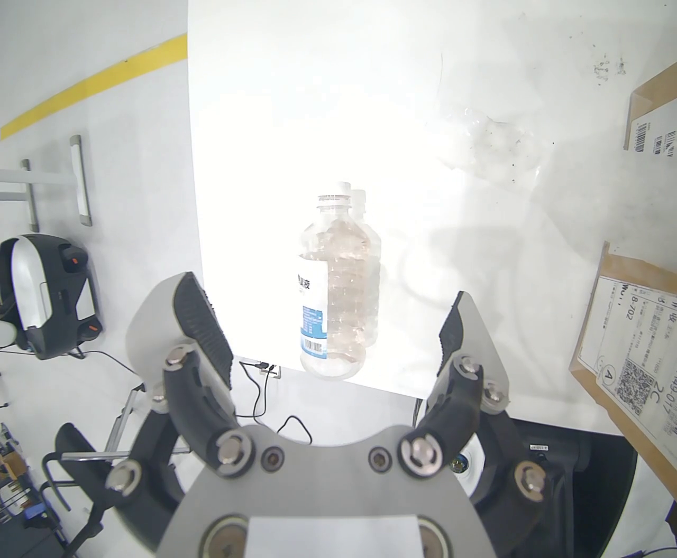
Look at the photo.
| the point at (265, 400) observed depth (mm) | 1168 |
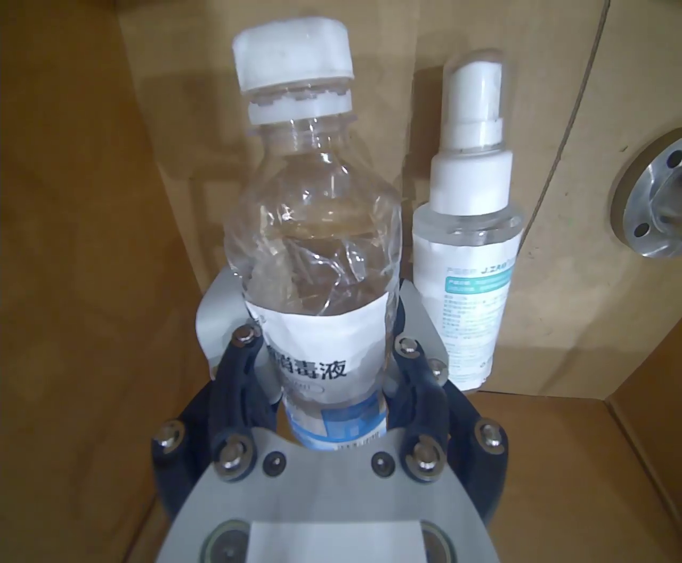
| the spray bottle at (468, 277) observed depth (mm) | 94 |
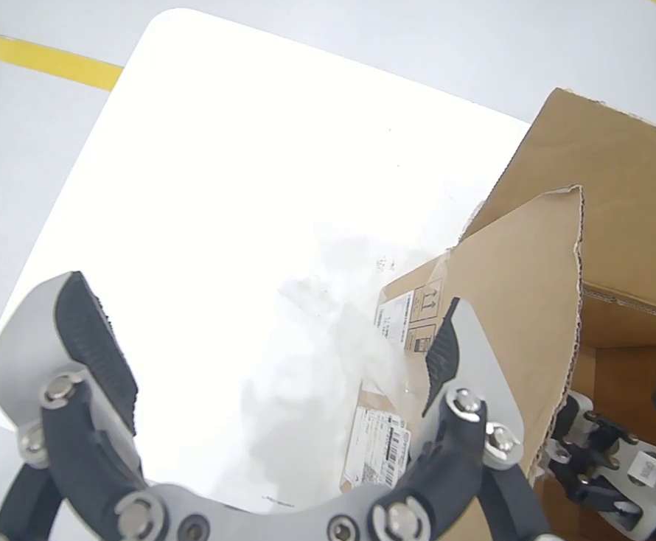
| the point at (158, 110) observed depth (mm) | 436 |
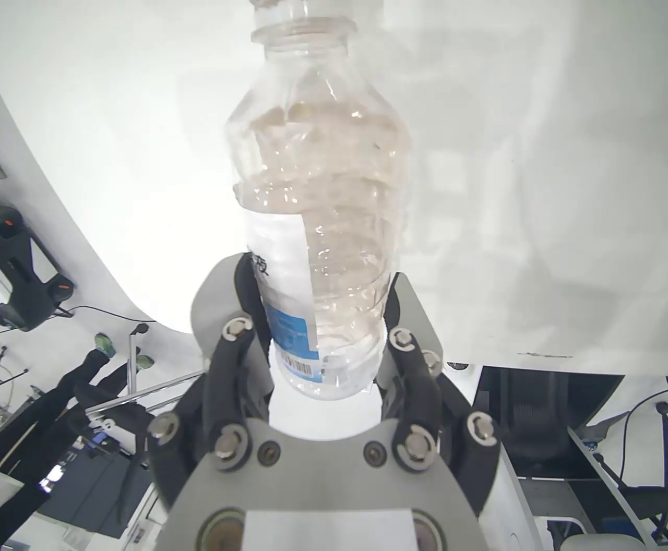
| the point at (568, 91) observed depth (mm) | 86 |
